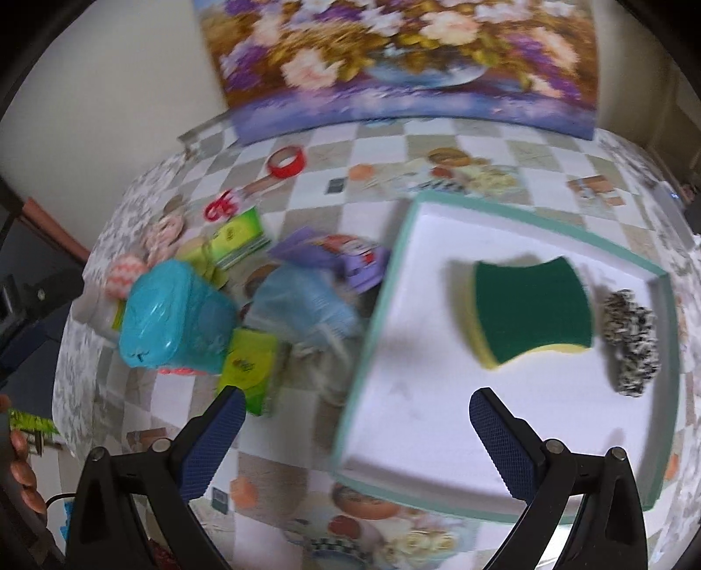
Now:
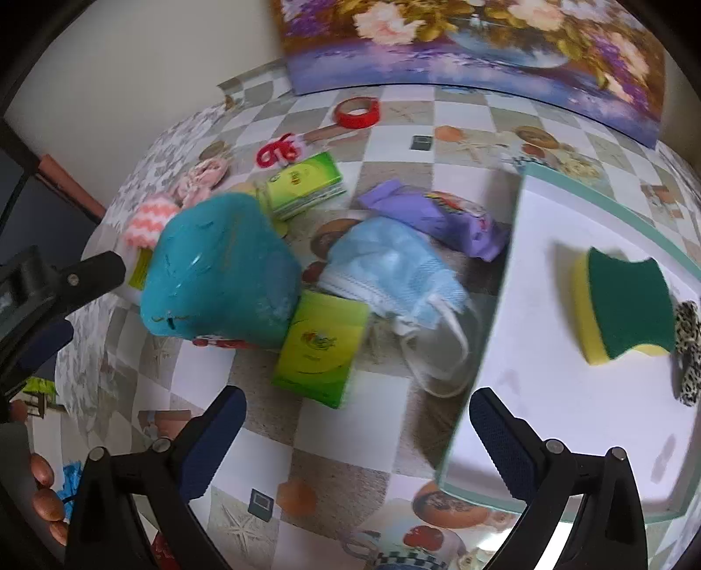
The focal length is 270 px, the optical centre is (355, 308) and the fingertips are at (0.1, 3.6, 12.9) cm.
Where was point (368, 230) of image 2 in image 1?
[277, 276]
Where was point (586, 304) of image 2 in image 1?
[474, 316]
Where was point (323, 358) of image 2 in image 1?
[247, 379]
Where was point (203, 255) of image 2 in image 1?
[156, 309]
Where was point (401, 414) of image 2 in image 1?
[312, 420]
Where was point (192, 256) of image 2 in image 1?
[149, 310]
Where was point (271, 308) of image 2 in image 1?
[206, 343]
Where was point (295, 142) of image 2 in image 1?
[233, 198]
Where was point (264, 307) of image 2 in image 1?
[200, 343]
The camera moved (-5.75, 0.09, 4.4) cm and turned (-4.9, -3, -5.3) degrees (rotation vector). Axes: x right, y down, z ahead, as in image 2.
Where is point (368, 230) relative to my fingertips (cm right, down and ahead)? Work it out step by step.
Match in image 1: (277, 276)
Lens distortion: small
With the camera's turn undone = (277, 276) rotated by (4.9, 3, 5.3) degrees = (295, 246)
Shift in x = 295 − 368 = -73 px
Pixels from centre = 295 − 355 = -60 px
Depth = (focal length × move right − pixels from centre × move ahead) ÷ shift = (270 × (-5.75) − (-60) × 4.4) ÷ (-73) = (-1552.5 − (-264)) ÷ (-73) = -1288.5 ÷ (-73) = 17.7 cm
Right of the camera ≈ 0.9 cm
Down from the camera ≈ -5.3 cm
From the fingertips = (right, down, depth) − fingertips = (0.9, -5.3, 17.7) − (0.1, 3.6, 12.9) = (0.8, -8.9, 4.8) cm
Between the fingers? no
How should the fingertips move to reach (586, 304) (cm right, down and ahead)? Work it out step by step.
Match in image 1: (474, 316)
Lens distortion: too large to triangulate
Estimated depth ≈ 12.2 cm
Right of the camera ≈ 14.5 cm
Down from the camera ≈ -0.3 cm
From the fingertips = (right, down, depth) − fingertips = (14.5, -0.3, 12.2) − (0.1, 3.6, 12.9) = (14.4, -3.9, -0.7) cm
Between the fingers? no
